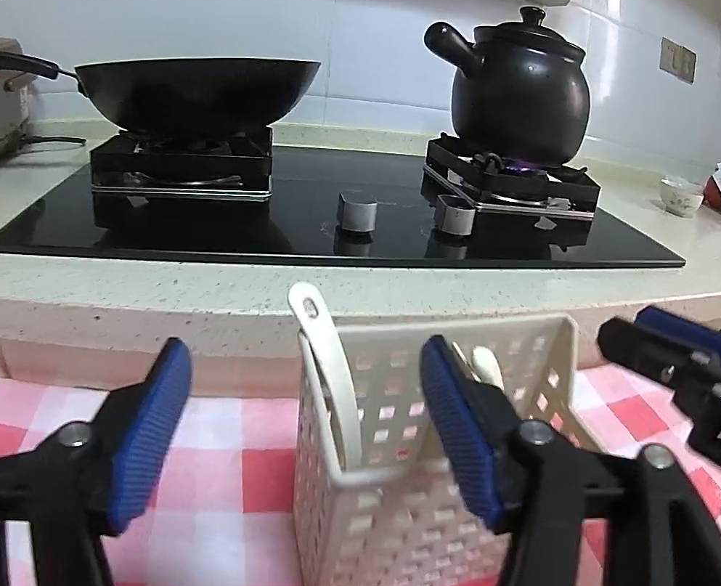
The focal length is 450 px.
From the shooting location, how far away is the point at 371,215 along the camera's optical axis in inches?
15.84

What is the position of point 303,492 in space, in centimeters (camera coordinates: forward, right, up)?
(20.6, -2.5, -10.0)

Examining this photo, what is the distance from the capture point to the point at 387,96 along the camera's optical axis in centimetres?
81.2

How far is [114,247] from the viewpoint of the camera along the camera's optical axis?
332 millimetres

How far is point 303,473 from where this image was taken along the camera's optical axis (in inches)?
7.99

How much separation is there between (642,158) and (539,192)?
74.0 centimetres

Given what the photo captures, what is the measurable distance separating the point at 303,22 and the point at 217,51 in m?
0.170

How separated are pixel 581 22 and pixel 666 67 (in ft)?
1.120

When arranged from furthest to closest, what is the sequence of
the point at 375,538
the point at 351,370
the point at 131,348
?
1. the point at 131,348
2. the point at 351,370
3. the point at 375,538

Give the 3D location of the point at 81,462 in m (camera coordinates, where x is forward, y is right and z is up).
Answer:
(0.070, -0.051, -0.035)

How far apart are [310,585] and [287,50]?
0.804m

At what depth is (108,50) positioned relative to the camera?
64.2cm

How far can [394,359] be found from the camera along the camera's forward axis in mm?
212

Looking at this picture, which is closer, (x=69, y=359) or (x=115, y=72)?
(x=69, y=359)

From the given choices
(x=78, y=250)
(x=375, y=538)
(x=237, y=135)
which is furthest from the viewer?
(x=237, y=135)

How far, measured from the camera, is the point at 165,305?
0.923 ft

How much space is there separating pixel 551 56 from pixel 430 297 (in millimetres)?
394

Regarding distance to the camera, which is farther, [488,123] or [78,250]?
[488,123]

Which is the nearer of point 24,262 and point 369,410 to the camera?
point 369,410

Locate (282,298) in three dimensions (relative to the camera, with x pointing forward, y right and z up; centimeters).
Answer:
(31.3, -5.5, -0.4)

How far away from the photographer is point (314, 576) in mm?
179

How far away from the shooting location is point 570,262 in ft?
1.430

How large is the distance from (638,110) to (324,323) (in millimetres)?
1167
